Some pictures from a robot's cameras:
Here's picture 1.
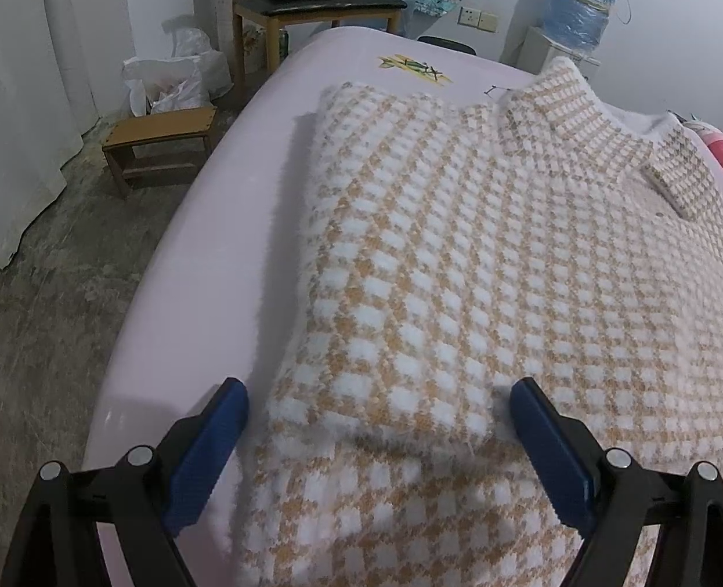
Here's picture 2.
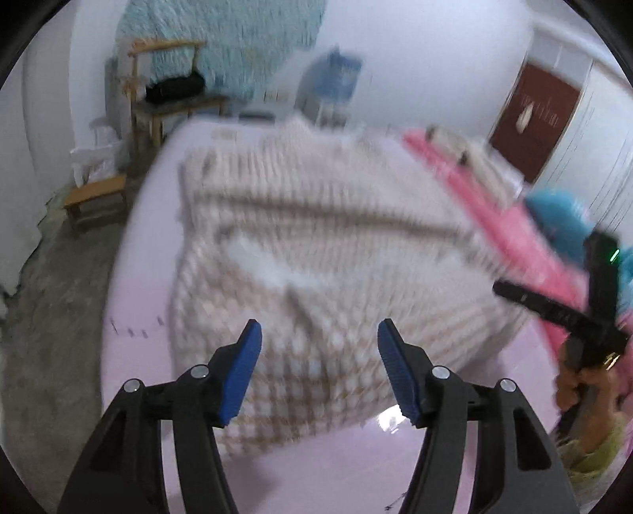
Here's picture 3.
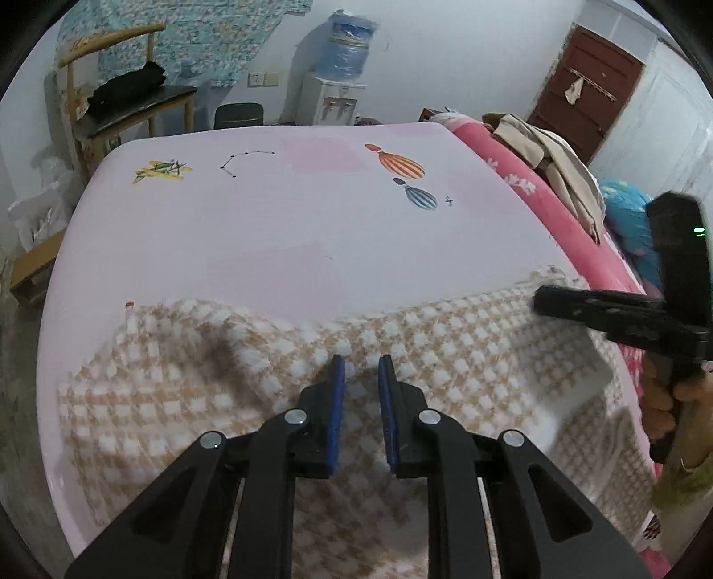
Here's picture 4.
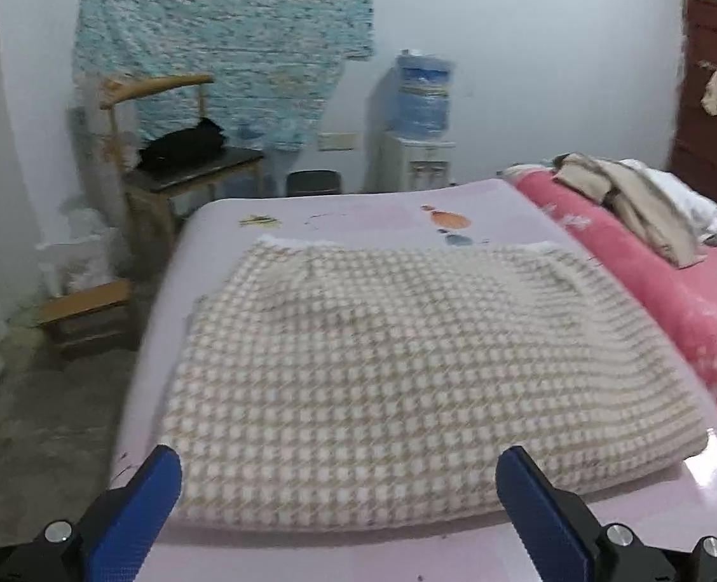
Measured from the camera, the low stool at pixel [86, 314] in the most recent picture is 87.3 cm away.
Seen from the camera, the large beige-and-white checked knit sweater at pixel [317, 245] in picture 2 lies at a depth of 26.2 cm.
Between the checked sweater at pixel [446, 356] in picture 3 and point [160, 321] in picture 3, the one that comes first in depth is point [160, 321] in picture 3.
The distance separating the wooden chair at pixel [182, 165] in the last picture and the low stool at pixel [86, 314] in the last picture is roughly 53.2 cm.
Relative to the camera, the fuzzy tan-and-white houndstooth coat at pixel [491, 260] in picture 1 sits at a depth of 14.0 cm.
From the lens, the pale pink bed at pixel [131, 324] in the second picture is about 16.2 cm away.
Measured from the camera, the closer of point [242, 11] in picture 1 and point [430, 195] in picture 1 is point [430, 195] in picture 1.
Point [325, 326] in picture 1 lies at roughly 10.9 cm from the camera.
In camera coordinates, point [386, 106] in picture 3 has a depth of 141.5 cm.
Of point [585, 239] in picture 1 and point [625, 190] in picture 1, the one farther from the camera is point [625, 190] in picture 1.
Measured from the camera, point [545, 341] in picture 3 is 16.4 cm away.
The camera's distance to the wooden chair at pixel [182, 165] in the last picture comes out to 108.3 cm.
